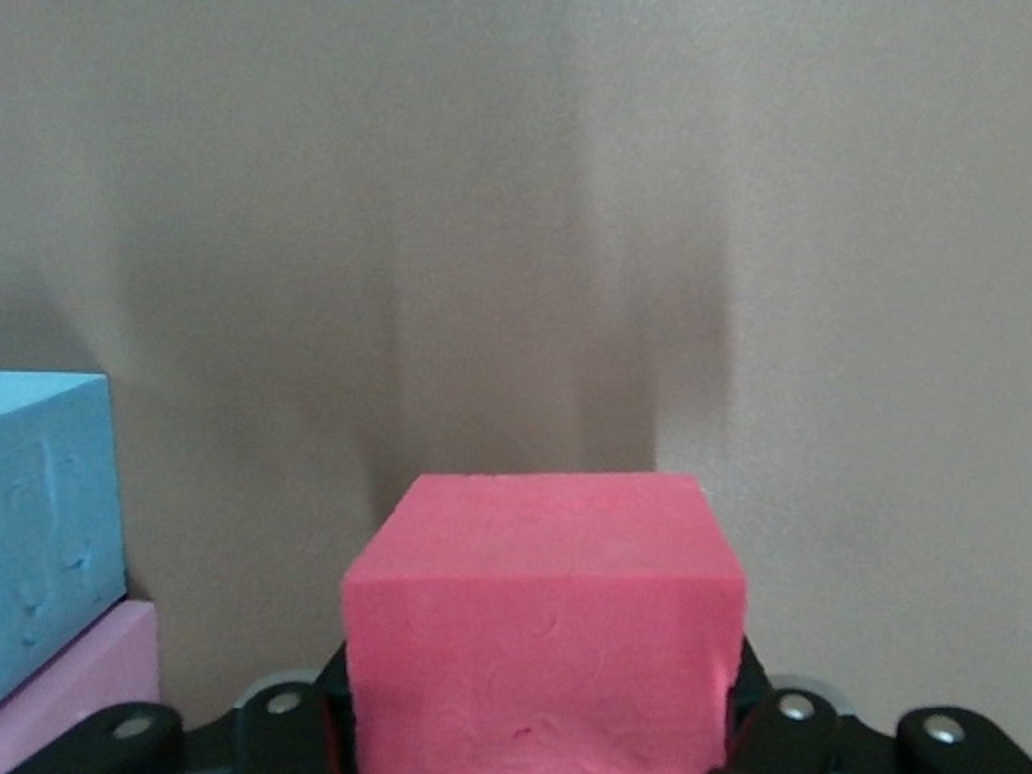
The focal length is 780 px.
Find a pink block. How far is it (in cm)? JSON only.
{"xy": [545, 625], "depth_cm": 10.9}
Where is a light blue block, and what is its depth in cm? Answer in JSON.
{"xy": [39, 505], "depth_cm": 16.6}
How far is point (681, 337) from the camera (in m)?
0.20
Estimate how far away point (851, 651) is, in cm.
21.5
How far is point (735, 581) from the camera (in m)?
0.11
